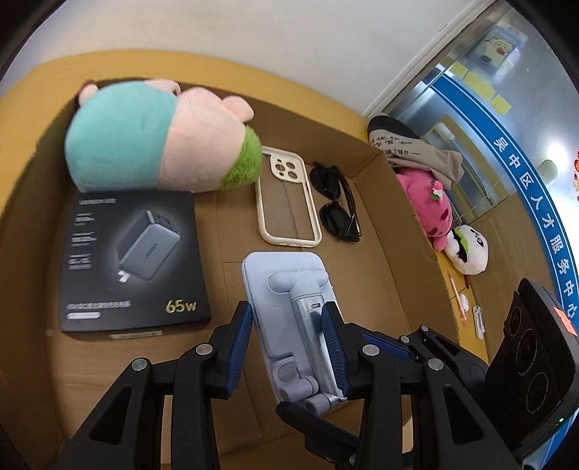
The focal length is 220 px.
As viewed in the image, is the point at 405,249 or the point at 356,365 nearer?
the point at 356,365

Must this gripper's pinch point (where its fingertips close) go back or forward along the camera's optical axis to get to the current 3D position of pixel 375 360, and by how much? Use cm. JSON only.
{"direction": "back", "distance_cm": 6.1}

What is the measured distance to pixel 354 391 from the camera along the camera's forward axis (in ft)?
0.211

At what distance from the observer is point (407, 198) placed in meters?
0.298

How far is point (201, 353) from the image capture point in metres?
0.074

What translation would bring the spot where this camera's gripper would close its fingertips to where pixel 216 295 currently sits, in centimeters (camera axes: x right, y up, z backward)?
(-5.8, -0.4, -4.7)

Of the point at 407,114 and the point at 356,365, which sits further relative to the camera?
the point at 407,114

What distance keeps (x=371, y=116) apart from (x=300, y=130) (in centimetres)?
78.4

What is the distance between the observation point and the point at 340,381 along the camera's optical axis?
0.074m

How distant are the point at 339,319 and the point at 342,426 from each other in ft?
0.553

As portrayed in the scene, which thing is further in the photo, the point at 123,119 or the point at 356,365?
the point at 123,119

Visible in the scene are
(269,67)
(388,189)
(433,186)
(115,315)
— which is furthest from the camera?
(269,67)

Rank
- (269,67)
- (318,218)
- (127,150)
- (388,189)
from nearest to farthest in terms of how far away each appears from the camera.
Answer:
(127,150) < (318,218) < (388,189) < (269,67)

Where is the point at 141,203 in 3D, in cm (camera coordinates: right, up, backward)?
(-10.2, 3.3, -13.0)

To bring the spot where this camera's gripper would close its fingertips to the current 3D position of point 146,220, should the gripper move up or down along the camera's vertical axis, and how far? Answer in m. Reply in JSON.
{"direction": "up", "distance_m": 0.054}

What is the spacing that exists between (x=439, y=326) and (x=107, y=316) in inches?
14.06

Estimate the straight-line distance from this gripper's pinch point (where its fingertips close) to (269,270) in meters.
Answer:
0.024

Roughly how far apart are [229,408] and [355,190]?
37.5 cm

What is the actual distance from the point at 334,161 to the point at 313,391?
0.335m

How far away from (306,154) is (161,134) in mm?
236

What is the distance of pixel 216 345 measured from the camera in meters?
0.081

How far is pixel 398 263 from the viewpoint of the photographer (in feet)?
1.027

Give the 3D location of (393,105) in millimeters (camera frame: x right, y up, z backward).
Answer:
(469, 629, -737)

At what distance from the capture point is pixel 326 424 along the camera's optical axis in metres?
0.079

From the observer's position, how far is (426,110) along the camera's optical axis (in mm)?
671

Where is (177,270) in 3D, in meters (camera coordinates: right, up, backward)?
(-0.067, -0.013, -0.125)

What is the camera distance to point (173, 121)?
129 mm
